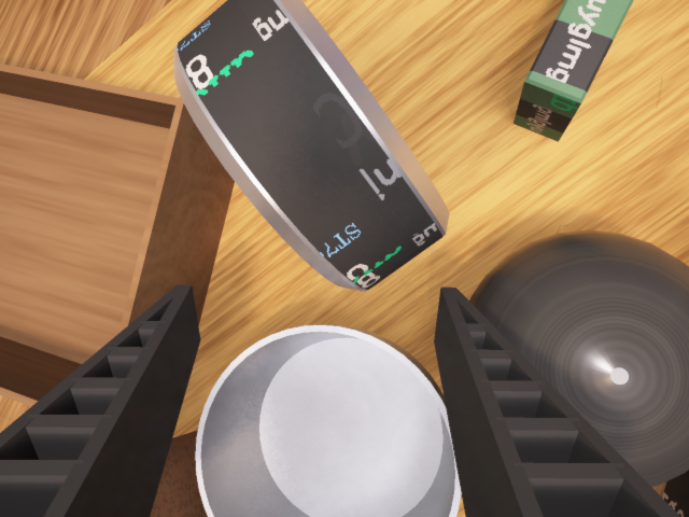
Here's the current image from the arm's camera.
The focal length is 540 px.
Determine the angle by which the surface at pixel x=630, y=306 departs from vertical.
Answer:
67 deg.
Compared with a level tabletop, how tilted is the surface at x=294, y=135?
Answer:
15 deg.
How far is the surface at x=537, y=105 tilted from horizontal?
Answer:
90 deg.
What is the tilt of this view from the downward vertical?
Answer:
13 deg.
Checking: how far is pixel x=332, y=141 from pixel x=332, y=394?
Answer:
10.6 centimeters.
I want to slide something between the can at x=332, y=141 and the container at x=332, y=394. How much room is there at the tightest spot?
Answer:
1.2 centimeters.
